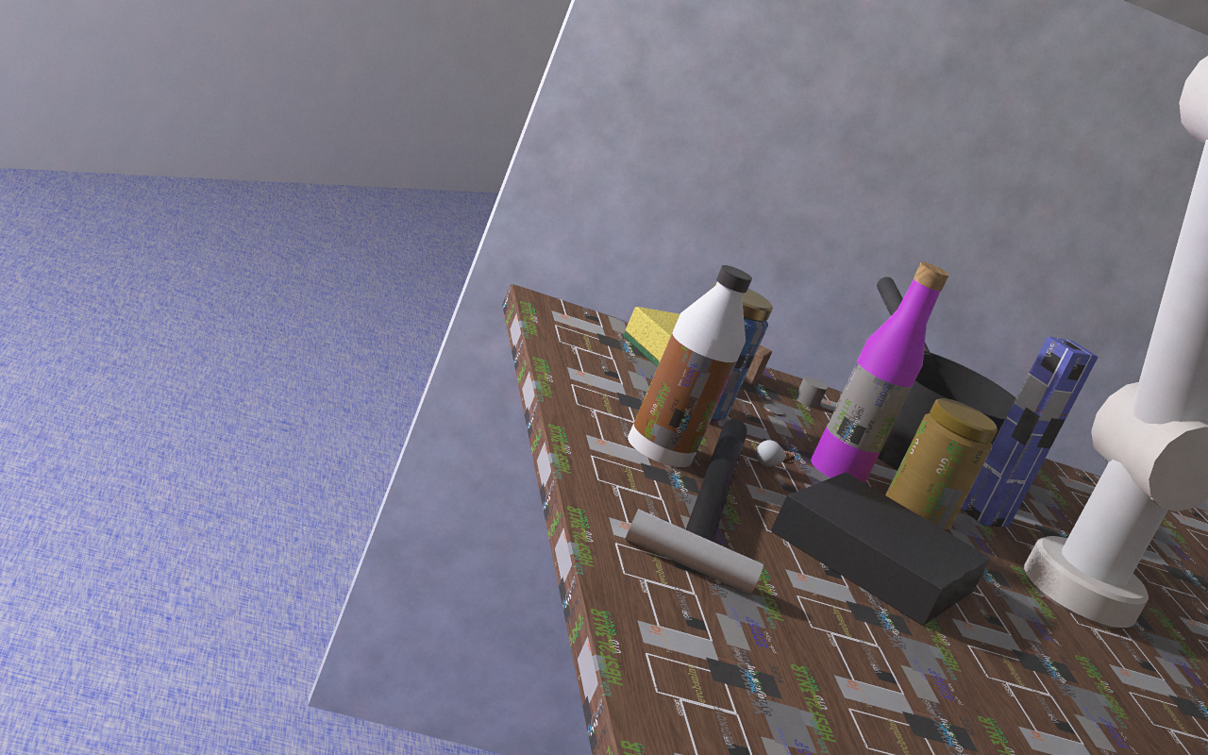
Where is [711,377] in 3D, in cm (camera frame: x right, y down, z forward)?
(9.7, 0.0, 147.6)

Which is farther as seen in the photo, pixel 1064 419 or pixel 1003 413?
pixel 1003 413

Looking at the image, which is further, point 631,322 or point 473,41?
point 473,41

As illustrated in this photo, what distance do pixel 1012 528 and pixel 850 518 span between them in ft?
1.122

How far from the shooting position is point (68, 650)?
2.166 m

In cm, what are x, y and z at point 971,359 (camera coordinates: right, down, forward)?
(49.1, -2.5, 217.9)

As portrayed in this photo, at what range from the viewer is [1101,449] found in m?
1.569

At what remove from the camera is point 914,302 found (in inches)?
62.70

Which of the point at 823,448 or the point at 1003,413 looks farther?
the point at 1003,413

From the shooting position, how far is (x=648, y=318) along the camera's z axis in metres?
1.775

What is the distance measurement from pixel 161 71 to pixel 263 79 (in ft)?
1.069

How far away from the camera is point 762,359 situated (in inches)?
71.16

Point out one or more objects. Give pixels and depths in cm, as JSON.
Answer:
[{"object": "hammer", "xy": [704, 522], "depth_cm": 134.7}, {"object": "bottle", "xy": [880, 382], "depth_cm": 160.5}]

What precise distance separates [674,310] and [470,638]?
0.545 metres

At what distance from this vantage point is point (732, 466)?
1.498m

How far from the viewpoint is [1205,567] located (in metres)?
1.845

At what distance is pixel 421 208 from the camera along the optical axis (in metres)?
4.697

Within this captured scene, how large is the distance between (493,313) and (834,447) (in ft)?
1.936
